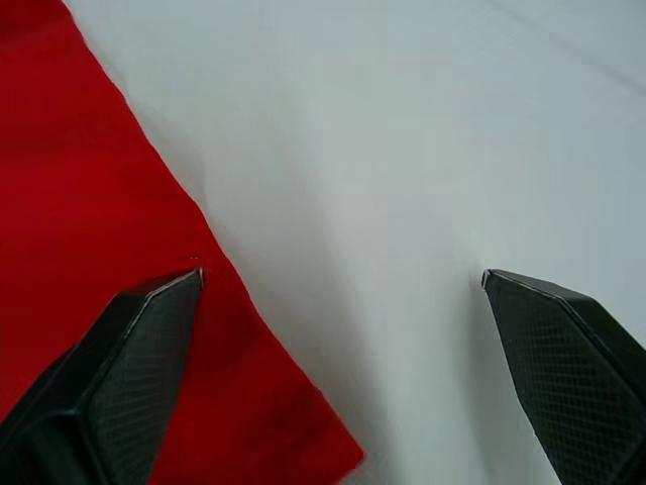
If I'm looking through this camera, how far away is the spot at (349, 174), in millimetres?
120
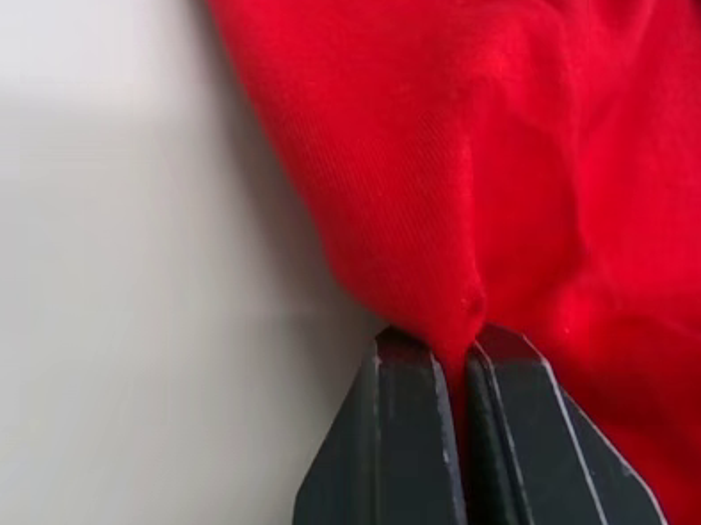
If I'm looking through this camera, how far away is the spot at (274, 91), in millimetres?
113
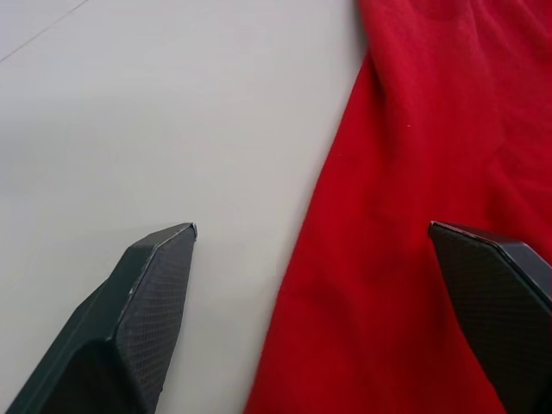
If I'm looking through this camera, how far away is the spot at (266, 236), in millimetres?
107
